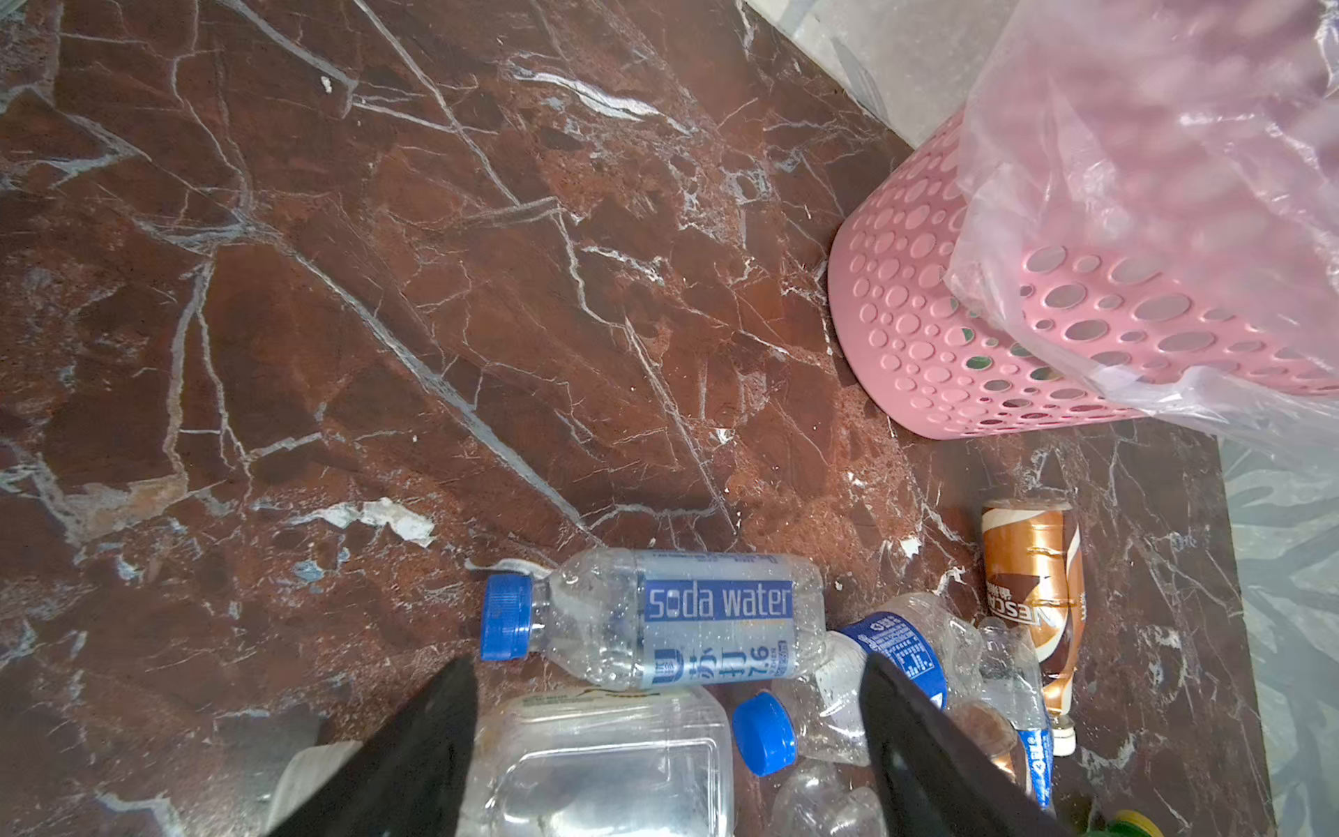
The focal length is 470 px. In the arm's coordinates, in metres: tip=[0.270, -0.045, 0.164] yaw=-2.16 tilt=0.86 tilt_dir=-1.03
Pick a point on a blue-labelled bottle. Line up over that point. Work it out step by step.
Blue-labelled bottle: pixel (639, 617)
Where the gripper would land: (538, 627)
Offset right in the image ≈ 0.039 m
Offset up in the image ≈ 0.003 m
Image right, in the arm's axes = (cos(yaw), sin(yaw)) = (cos(-2.16), sin(-2.16)) = (-0.556, -0.831)
Image up, in the arm's axes = (-sin(yaw), cos(yaw)) = (0.831, -0.556)
Move = offset right · image right + offset up · image up = 0.039 · (-0.556, -0.831) + 0.003 · (0.831, -0.556) = (-0.019, -0.034) m
New position = tip + move = (0.270, -0.045) + (-0.019, -0.034) = (0.251, -0.079) m
Length of the move = √((-0.019)² + (-0.034)²) = 0.039 m
Lined up before the move (within 0.02 m)? 0.039 ≥ 0.02, so no
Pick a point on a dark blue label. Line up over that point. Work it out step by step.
Dark blue label: pixel (881, 632)
Where the gripper would land: (538, 627)
Offset right in the image ≈ 0.189 m
Offset up in the image ≈ -0.012 m
Image right, in the arm's axes = (cos(yaw), sin(yaw)) = (cos(-2.16), sin(-2.16)) = (-0.556, -0.831)
Image up, in the arm's axes = (-sin(yaw), cos(yaw)) = (0.831, -0.556)
Move = offset right · image right + offset up · image up = 0.189 · (-0.556, -0.831) + (-0.012) · (0.831, -0.556) = (-0.115, -0.150) m
New position = tip + move = (0.270, -0.045) + (-0.115, -0.150) = (0.155, -0.195) m
Length of the move = √((-0.115)² + (-0.150)²) = 0.189 m
Lined up before the move (within 0.02 m)? 0.189 ≥ 0.02, so no
